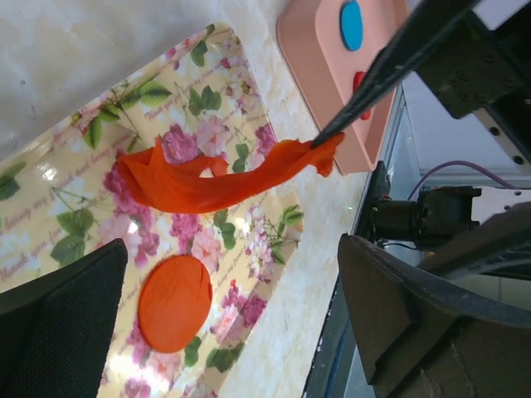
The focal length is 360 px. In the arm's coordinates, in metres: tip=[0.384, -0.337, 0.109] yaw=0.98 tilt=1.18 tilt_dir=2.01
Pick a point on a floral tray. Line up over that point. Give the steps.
Floral tray: at (46, 206)
Where the gripper would land: (117, 236)
Error right in the image ≈ -0.040 m
Error up in the image ≈ 0.017 m
Image right, in the arm's axes = (cos(yaw), sin(yaw)) = (cos(0.98), sin(0.98)) = (0.557, 0.830)
Image up, in the arm's axes = (-sin(yaw), cos(yaw)) = (-0.830, 0.557)
Move = error right × image right + error up × image up = -0.040 × (0.557, 0.830) + 0.017 × (-0.830, 0.557) = (-0.036, -0.024) m
Goal = tip + move = (0.384, -0.337) + (-0.036, -0.024) = (0.348, -0.361) m
Distance to move = √((-0.036)² + (-0.024)²) = 0.043 m
Lined up already (within 0.02 m)? 0.043 ≥ 0.02, so no
